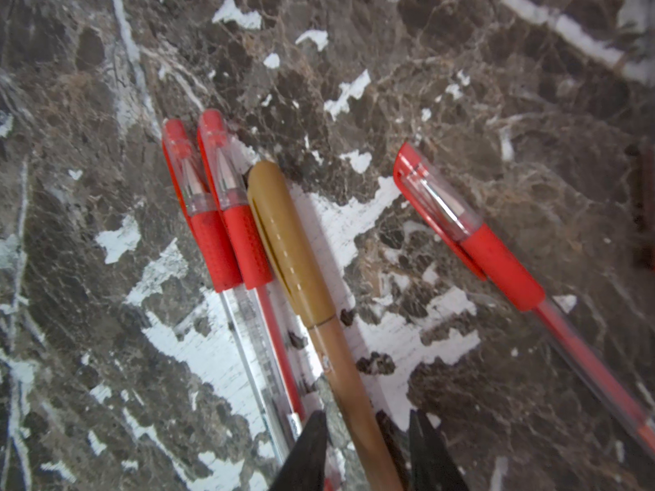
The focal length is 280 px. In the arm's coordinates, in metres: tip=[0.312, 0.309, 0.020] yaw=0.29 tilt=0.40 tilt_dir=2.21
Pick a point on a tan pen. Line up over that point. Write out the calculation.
Tan pen: at (345, 365)
Where the gripper would land: (382, 383)
Gap right in the picture ≈ -0.013 m
Gap up in the picture ≈ 0.010 m
Picture right, in the arm's axes = (cos(yaw), sin(yaw)) = (cos(0.29), sin(0.29)) = (0.958, 0.286)
Picture up, in the arm's axes = (-sin(yaw), cos(yaw)) = (-0.286, 0.958)
Move = gap right × picture right + gap up × picture up = -0.013 × (0.958, 0.286) + 0.010 × (-0.286, 0.958) = (-0.015, 0.006) m
New position = tip + move = (0.312, 0.309) + (-0.015, 0.006) = (0.297, 0.315) m
Length of the move = √((-0.015)² + 0.006²) = 0.016 m
Lined up already (within 0.02 m)? 0.016 < 0.02, so yes
